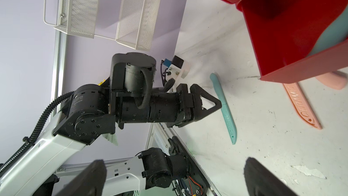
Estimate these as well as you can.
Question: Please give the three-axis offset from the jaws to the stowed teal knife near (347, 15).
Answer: In gripper coordinates, the offset from the fingertips to the stowed teal knife near (347, 15) is 17.0 centimeters right, 7.8 centimeters up and 9.5 centimeters forward.

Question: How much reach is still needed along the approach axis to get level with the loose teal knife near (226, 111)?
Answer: The approach depth from the fingertips to the loose teal knife near (226, 111) is about 22.7 centimeters.

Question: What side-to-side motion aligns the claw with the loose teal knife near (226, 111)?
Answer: The left/right gap between the gripper fingers and the loose teal knife near (226, 111) measures 12.8 centimeters right.

